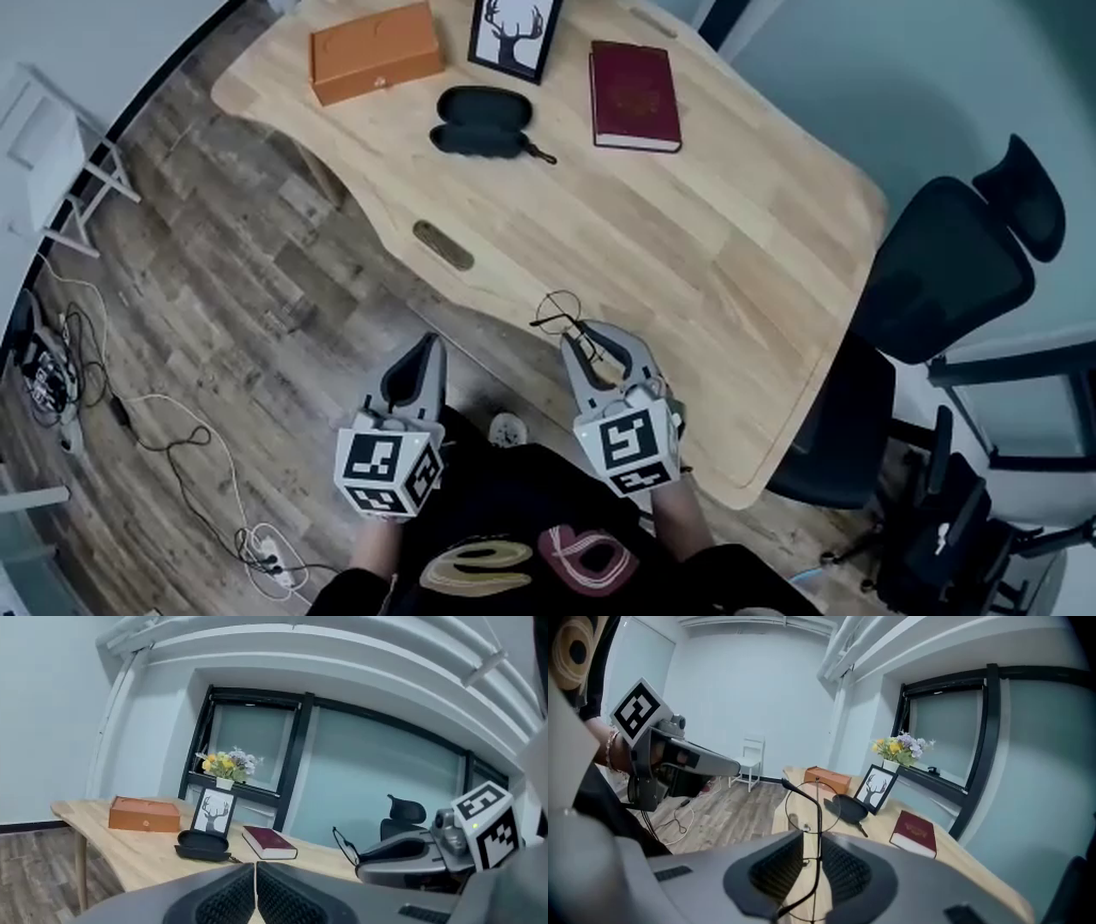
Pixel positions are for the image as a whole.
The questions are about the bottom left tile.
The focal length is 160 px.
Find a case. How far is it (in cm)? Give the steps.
Position in the image: (201, 844)
Endpoints: (178, 841), (227, 852)
Apparent span = √((227 − 178)² + (852 − 841)²) = 50 px
True span ≈ 15.8 cm
Distance from the camera = focal length × true span / apparent span = 160 × 15.8 / 50 = 50.6 cm
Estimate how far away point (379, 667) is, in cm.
79.3
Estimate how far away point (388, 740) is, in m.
1.076
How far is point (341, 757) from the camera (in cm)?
117.8
